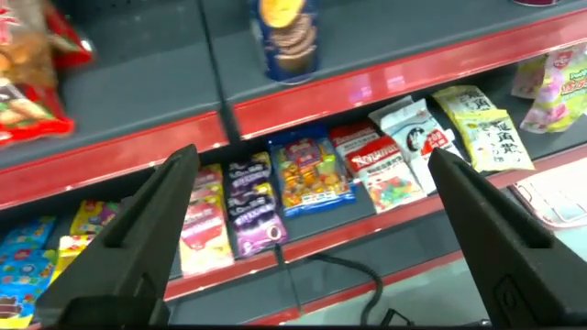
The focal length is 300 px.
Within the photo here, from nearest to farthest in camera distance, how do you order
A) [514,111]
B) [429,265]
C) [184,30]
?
[184,30] < [514,111] < [429,265]

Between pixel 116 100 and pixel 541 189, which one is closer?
pixel 116 100

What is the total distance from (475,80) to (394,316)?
2.581 ft

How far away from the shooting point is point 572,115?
0.743 meters

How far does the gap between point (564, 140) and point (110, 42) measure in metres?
1.010

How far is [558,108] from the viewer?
28.35 inches

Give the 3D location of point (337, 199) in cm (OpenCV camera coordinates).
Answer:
(10.5, 6.4, 68.5)

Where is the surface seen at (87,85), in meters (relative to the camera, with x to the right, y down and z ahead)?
(-0.258, -0.109, 0.384)

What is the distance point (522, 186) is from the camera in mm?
1106

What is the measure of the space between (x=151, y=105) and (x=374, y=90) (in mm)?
254

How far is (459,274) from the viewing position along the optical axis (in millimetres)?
1067

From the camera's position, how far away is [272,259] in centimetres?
67.1

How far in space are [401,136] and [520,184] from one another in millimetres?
692

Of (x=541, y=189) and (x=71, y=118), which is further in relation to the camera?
(x=541, y=189)

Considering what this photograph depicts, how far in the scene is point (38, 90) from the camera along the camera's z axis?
0.335 meters

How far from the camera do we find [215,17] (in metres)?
0.452

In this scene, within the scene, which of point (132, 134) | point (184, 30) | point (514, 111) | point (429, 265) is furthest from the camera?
point (429, 265)

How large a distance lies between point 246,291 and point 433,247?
64.0 cm

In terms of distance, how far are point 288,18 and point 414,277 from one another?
3.405 feet

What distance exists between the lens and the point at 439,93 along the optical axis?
0.858 meters

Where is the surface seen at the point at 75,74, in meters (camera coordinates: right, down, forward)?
(-0.287, -0.129, 0.404)

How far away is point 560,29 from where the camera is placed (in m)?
0.362

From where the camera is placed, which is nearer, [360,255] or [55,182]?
[55,182]
